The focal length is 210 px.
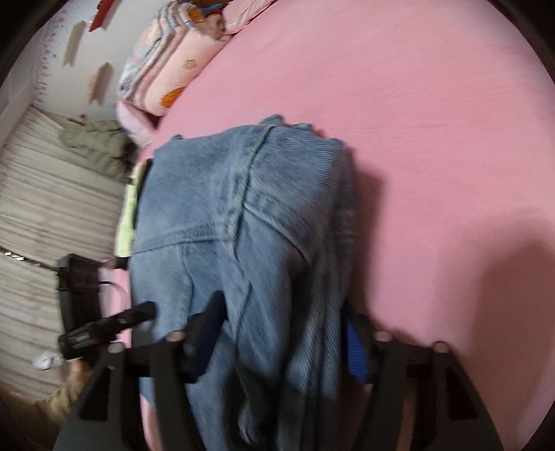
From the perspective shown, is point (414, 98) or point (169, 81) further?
point (169, 81)

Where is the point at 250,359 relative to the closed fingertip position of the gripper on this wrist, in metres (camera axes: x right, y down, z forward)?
(-0.013, 0.018, -0.044)

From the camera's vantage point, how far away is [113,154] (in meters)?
1.34

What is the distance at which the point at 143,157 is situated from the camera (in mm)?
1134

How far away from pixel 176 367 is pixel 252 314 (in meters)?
0.04

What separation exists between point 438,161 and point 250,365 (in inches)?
5.24

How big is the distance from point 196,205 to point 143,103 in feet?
4.51

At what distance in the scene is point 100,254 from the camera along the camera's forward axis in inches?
60.76

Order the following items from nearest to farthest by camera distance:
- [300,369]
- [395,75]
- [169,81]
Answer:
[300,369] < [395,75] < [169,81]

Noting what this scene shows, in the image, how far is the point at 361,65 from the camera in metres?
0.13

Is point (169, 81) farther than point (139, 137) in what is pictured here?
No

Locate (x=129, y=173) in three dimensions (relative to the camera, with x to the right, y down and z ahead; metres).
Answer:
(-1.520, -0.677, 1.705)

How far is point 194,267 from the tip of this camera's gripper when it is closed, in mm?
61

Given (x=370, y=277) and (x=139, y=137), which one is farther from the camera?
(x=139, y=137)

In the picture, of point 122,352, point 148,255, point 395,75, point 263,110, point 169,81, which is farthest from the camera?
point 169,81

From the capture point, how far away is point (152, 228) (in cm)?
17.3

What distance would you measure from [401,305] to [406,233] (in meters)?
0.03

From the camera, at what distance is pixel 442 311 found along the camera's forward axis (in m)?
0.06

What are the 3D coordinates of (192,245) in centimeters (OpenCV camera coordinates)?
(-5.8, 0.4, 13.7)

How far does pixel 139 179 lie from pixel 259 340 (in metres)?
0.56

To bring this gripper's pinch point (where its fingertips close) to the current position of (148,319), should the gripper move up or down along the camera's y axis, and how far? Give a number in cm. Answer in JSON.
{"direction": "down", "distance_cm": 3.9}

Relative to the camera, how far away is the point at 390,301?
8.2 centimetres

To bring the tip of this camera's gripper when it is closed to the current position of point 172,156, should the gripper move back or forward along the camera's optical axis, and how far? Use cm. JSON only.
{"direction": "forward", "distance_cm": 4.1}

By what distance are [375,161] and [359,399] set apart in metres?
0.13

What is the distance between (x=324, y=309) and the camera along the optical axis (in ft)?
0.28

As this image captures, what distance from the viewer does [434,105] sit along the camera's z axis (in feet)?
0.27

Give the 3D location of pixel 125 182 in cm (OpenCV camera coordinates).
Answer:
(-167.3, -62.8, 182.9)
